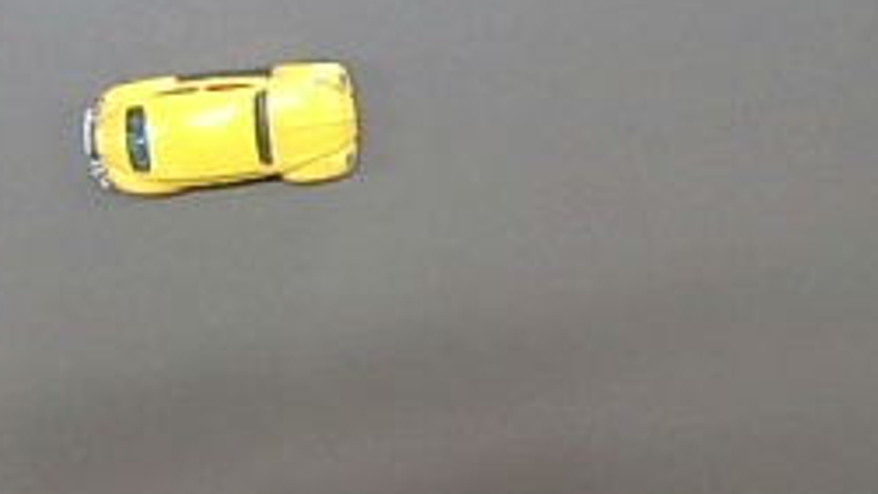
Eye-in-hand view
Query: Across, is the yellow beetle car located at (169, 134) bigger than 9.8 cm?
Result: Nope.
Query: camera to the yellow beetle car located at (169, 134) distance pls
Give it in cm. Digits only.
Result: 53.4
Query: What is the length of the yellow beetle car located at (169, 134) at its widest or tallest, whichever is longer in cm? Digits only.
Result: 11.2
